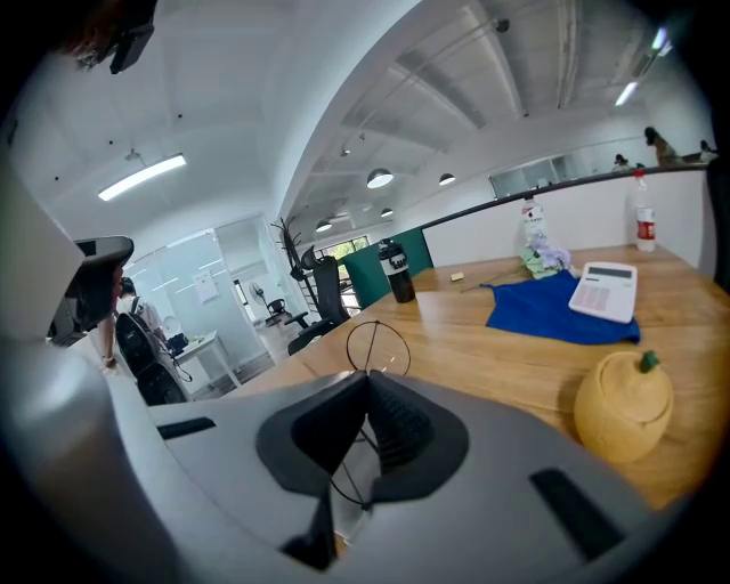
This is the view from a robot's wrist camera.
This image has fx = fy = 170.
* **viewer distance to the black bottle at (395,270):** 49 cm
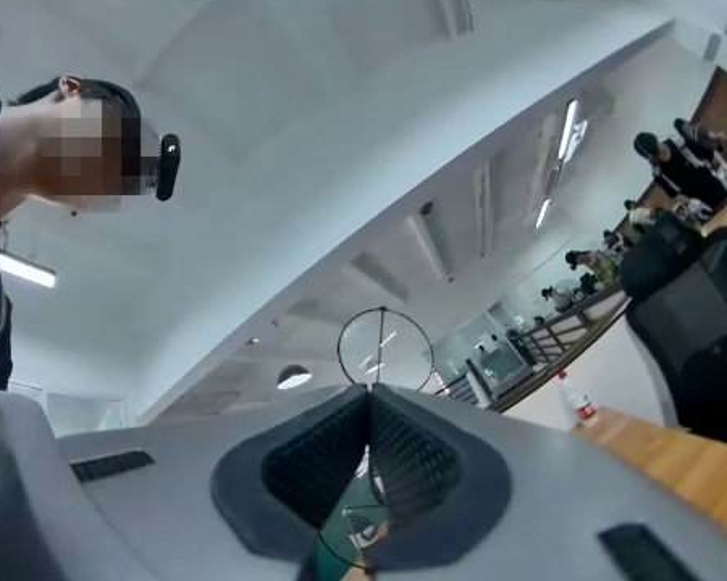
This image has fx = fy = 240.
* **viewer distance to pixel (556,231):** 446 cm
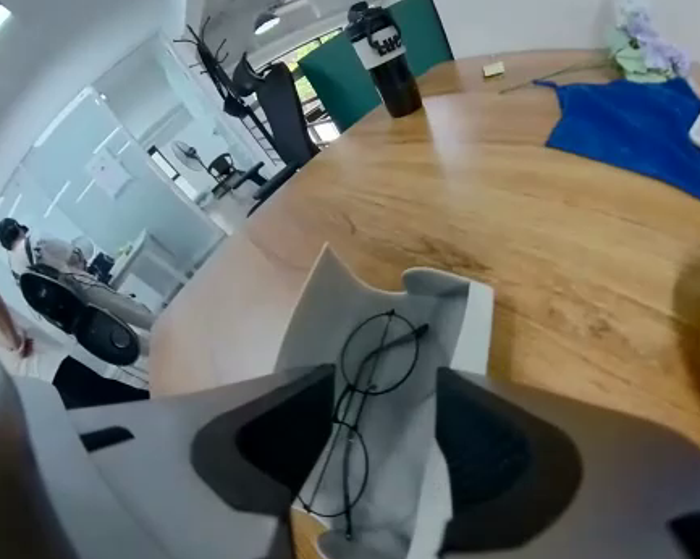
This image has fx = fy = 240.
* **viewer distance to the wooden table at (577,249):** 12 cm
